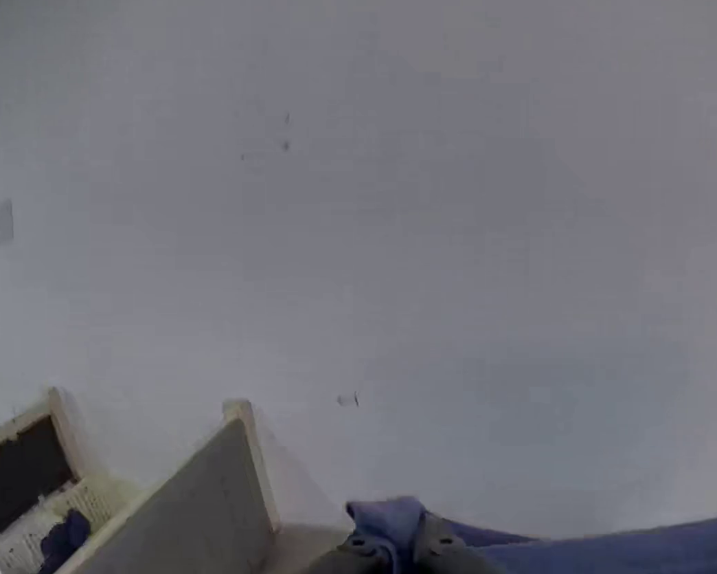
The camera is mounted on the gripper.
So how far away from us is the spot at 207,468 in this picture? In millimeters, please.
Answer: Close to 724 mm.
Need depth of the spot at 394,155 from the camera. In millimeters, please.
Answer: The spot at 394,155 sits about 726 mm away.
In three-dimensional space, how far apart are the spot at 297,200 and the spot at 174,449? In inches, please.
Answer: It comes to 31.7 in.
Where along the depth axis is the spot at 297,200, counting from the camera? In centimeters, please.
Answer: It's roughly 79.9 cm from the lens.
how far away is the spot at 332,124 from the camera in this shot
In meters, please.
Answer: Somewhere near 0.750 m.
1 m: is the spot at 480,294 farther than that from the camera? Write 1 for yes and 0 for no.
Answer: 0
